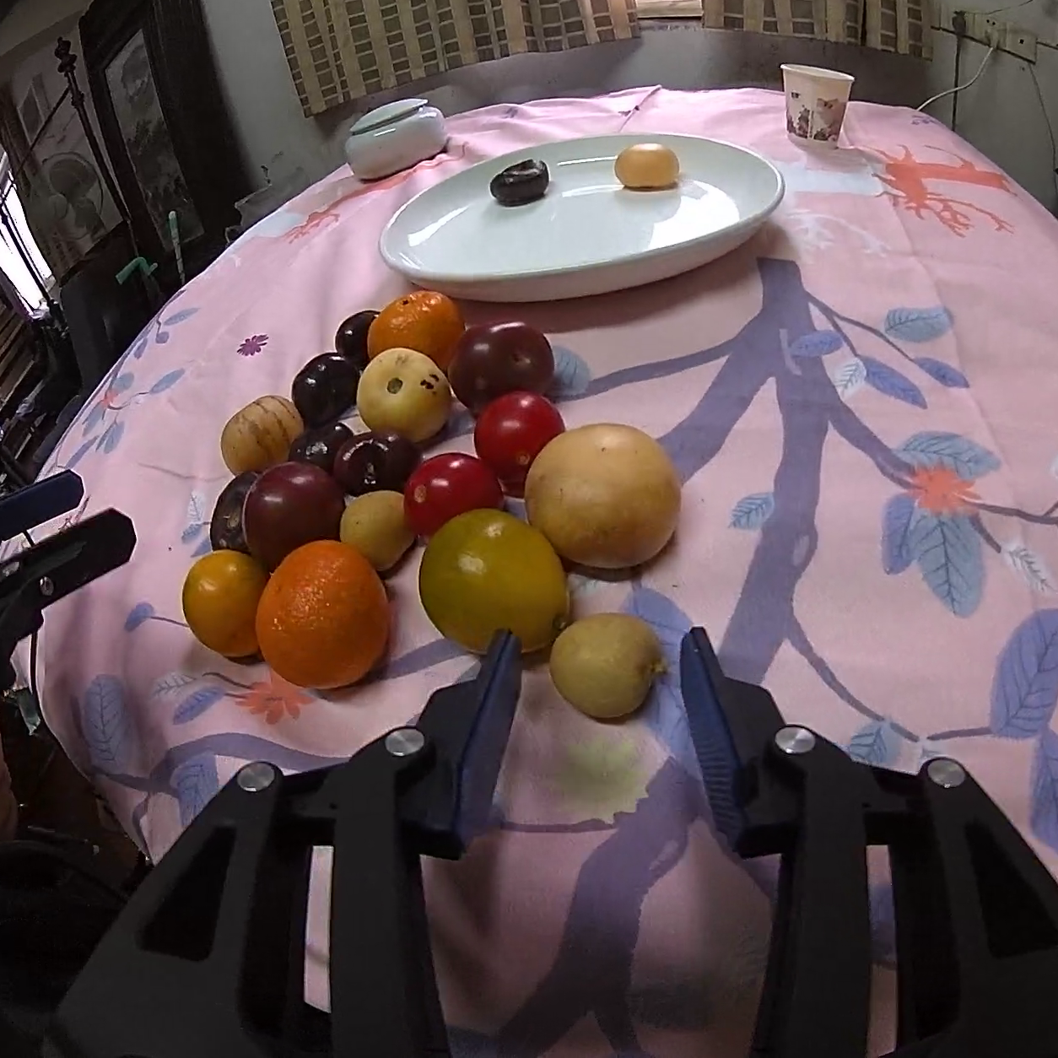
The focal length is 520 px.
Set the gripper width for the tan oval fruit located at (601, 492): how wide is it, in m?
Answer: Maybe 0.045 meters.
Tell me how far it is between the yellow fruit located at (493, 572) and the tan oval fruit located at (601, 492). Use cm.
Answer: Around 3.6 centimeters, point to point.
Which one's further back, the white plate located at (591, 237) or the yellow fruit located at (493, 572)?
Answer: Probably the white plate.
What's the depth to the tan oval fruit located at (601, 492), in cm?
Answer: 13.9 centimeters or so.
